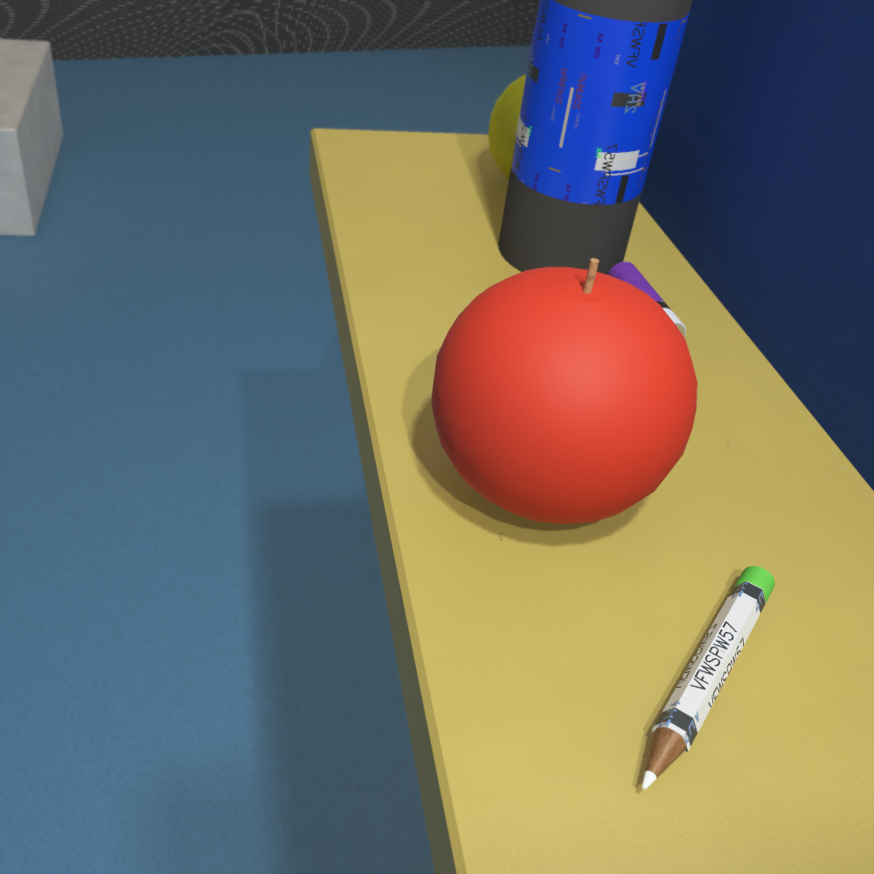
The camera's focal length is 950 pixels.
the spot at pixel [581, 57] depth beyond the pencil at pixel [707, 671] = 4.4 inches
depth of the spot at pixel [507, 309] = 10.8 inches
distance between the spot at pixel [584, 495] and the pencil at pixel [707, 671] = 2.3 inches
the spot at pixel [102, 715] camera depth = 47.4 inches
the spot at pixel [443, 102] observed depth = 117.1 inches
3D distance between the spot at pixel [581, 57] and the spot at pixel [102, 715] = 42.7 inches
